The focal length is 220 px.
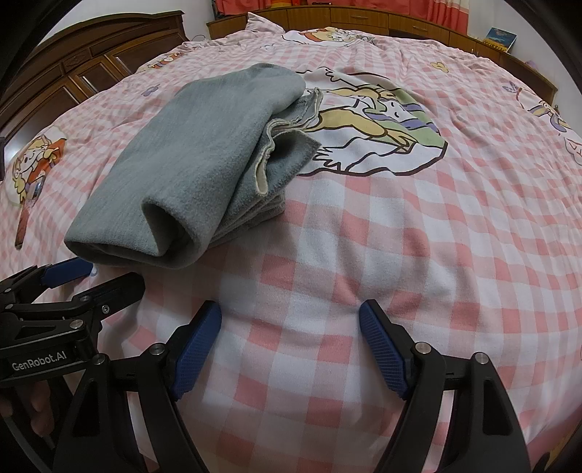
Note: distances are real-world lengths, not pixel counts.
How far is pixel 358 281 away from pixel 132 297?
0.13m

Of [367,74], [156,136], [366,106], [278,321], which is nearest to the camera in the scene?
[278,321]

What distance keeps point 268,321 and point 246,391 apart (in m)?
0.04

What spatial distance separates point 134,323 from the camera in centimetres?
10.6

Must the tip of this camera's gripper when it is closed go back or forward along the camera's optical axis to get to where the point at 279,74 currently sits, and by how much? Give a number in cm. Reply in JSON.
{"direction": "forward", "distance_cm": 3.0}

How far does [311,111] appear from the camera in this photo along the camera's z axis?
0.468ft

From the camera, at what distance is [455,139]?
0.584ft

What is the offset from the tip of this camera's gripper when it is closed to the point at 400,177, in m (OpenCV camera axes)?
(0.073, -0.082, 0.006)

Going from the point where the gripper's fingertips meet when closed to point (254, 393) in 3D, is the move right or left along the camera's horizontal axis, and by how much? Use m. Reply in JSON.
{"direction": "left", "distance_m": 0.018}

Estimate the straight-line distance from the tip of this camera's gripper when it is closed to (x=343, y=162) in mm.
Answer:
99

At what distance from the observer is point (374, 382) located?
8.4cm

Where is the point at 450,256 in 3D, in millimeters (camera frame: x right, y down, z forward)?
(89, 6, 103)

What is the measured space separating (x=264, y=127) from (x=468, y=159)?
20.7 cm

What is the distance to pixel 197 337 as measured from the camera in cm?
8.2

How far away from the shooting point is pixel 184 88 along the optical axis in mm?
169

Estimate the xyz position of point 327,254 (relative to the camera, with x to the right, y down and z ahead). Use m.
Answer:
(0.018, 0.005, 0.110)

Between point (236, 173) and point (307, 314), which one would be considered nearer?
point (236, 173)

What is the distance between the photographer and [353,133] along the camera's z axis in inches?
6.27

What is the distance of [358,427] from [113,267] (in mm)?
180

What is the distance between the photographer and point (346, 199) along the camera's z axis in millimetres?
123

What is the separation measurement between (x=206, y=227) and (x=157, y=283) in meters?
0.07

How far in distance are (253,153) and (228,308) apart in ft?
0.24

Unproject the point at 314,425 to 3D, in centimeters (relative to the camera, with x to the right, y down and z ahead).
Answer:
(1.0, 8.1, 7.6)

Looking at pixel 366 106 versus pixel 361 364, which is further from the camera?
pixel 366 106

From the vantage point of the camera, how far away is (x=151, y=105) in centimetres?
32.0

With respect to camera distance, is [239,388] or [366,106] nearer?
[239,388]

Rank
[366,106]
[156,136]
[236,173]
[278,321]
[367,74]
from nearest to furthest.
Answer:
[236,173] → [278,321] → [156,136] → [366,106] → [367,74]
